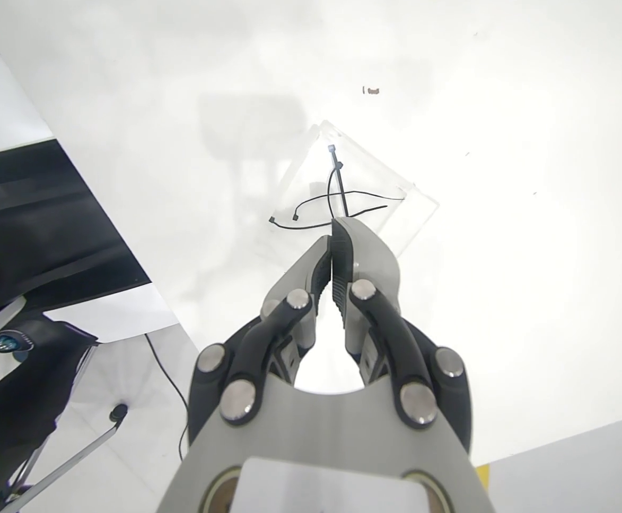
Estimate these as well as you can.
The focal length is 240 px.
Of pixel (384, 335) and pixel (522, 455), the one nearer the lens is pixel (384, 335).
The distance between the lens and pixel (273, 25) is 0.136 meters.
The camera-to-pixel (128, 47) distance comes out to 0.140 meters.
